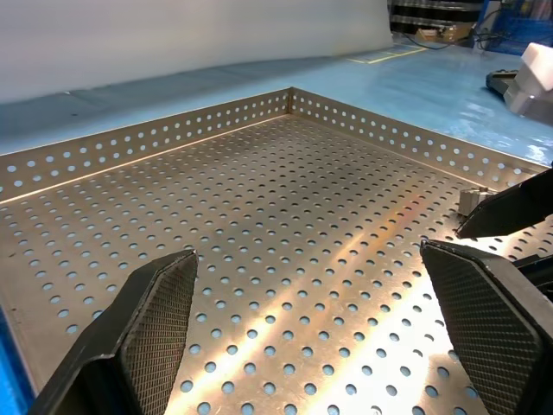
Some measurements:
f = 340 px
Prompt: How far is the point at (274, 240) from me, looking through this camera (centimetres)? Round it. Write numbers in words.
Response: twenty-seven centimetres

Prompt: Pick the farther one: the point at (351, 297) or the point at (433, 236).
Response: the point at (433, 236)

Prompt: Estimate how far from the lens the point at (114, 386) is. I need it in centimetres. Round it. Write numbers in words.
Response: six centimetres

Prompt: Give me the range from the camera to the point at (423, 328). I need it in centimetres. Round it. Write numbers in words.
Response: twenty-one centimetres

Prompt: Report the point-to-point distance between the point at (453, 141) and the point at (114, 386). I need it in centimetres. Round it. Write numbers in words.
Response: forty centimetres

Prompt: How far is the point at (453, 141) from where the picture was taken (centimetres)? Round it. Write numbers in words.
Response: thirty-seven centimetres

